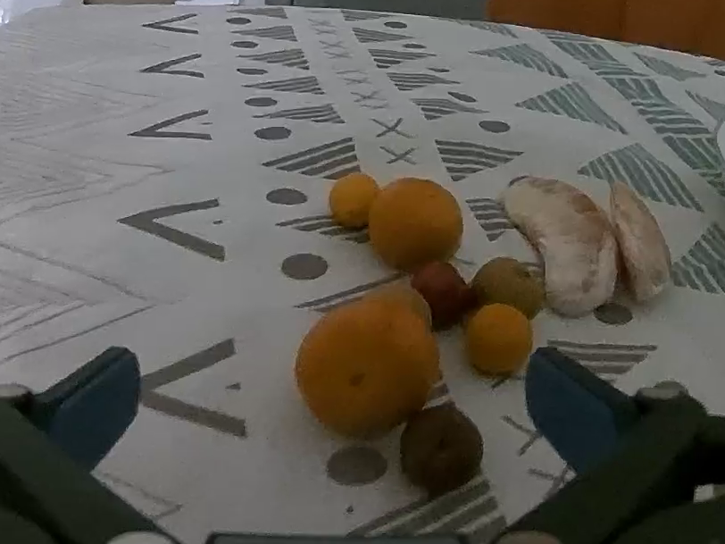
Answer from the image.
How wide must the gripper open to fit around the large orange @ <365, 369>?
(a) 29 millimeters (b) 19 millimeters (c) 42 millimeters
(c) 42 millimeters
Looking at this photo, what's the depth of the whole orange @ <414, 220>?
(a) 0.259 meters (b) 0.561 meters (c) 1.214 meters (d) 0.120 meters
(a) 0.259 meters
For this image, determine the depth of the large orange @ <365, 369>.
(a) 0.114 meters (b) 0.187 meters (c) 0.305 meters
(b) 0.187 meters
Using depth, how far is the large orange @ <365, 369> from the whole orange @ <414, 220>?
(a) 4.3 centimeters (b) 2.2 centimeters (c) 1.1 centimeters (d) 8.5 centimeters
(d) 8.5 centimeters
